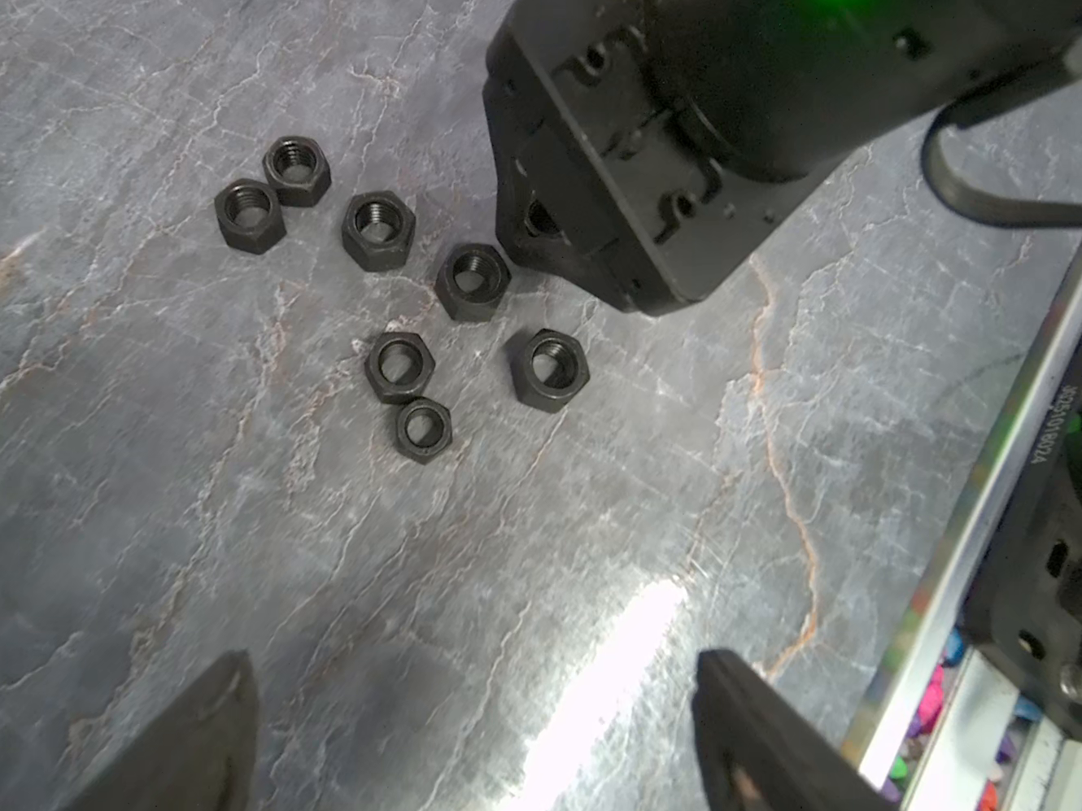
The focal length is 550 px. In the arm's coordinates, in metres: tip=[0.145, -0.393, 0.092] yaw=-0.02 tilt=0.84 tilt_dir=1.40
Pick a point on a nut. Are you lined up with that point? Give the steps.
Nut: at (377, 221)
Where the gripper would land, going straight down: (426, 639)
Gap right in the image ~ -0.022 m
Gap up in the image ~ 0.135 m
Image right, in the arm's axes = (cos(yaw), sin(yaw)) = (cos(-0.02), sin(-0.02)) = (1.000, -0.020)
Image up, in the arm's axes = (-sin(yaw), cos(yaw)) = (0.020, 1.000)
Move = gap right * image right + gap up * image up = -0.022 * (1.000, -0.020) + 0.135 * (0.020, 1.000) = (-0.019, 0.135) m
Goal = tip + move = (0.145, -0.393) + (-0.019, 0.135) = (0.126, -0.258) m
Distance to move = sqrt((-0.019)**2 + 0.135**2) = 0.136 m
Lined up (within 0.02 m)? 0.136 >= 0.02, so no
